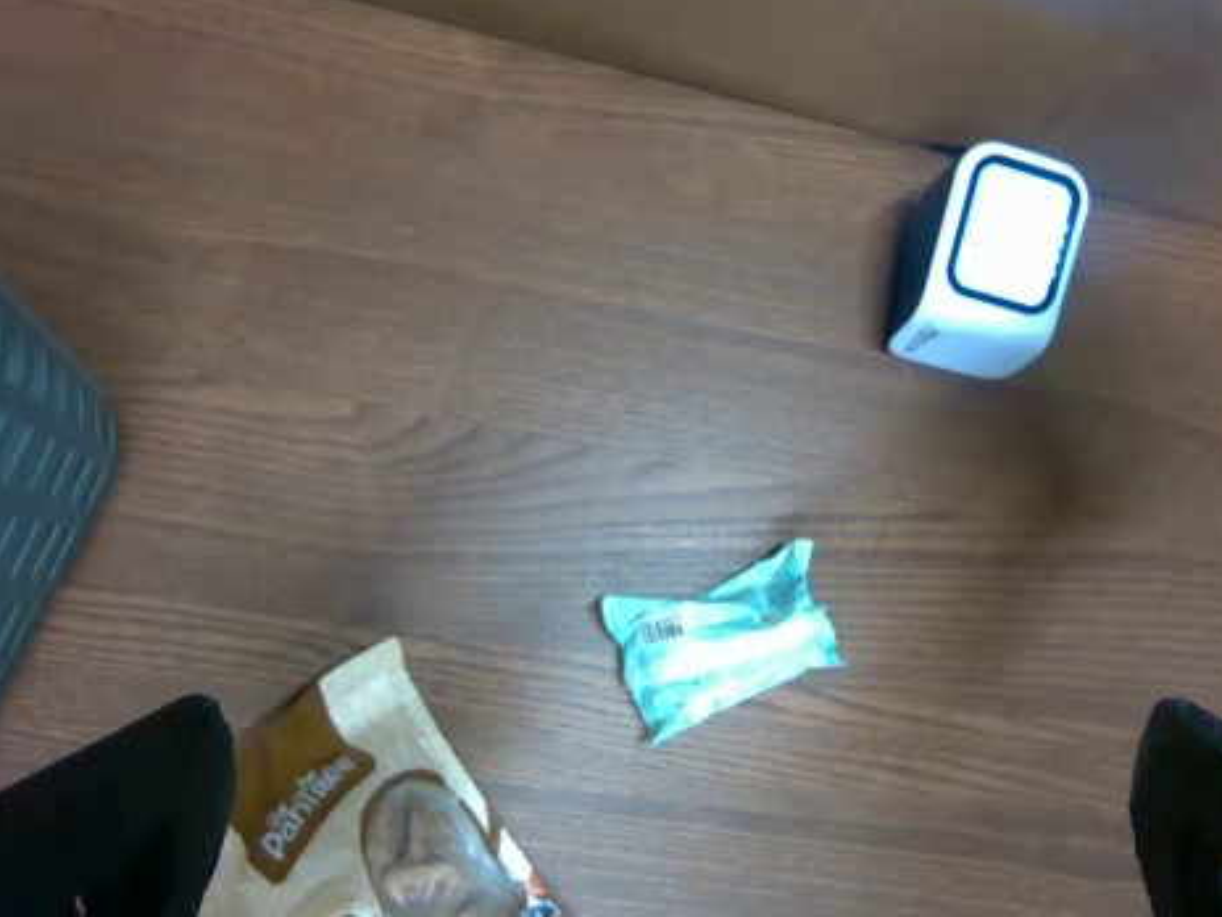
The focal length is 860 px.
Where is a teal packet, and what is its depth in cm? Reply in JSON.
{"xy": [722, 644], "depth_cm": 49.0}
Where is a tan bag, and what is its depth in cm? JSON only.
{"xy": [364, 833], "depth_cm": 40.4}
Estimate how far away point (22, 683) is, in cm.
42.4
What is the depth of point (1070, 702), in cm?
54.2
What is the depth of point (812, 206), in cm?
57.5
